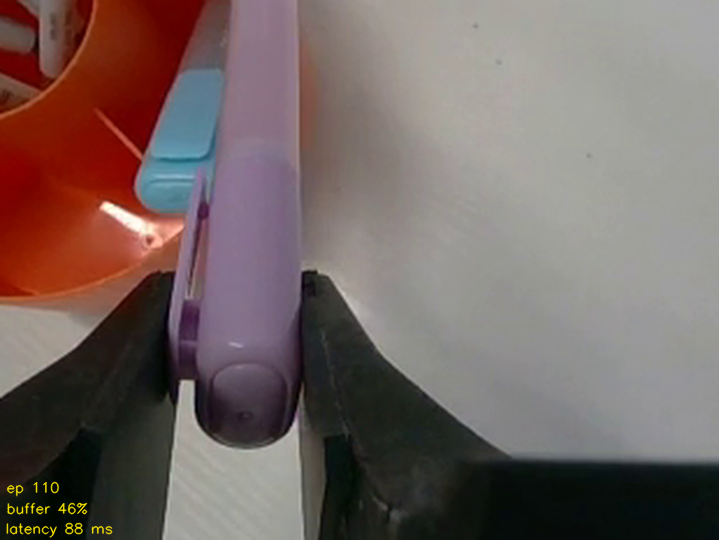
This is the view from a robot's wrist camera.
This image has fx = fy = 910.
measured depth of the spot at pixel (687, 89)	13 in
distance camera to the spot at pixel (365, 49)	13 in
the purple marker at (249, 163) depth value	6 in
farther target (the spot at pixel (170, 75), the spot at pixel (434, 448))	The spot at pixel (170, 75)
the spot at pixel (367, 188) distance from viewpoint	13 in
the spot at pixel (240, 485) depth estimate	12 in
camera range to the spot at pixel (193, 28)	10 in
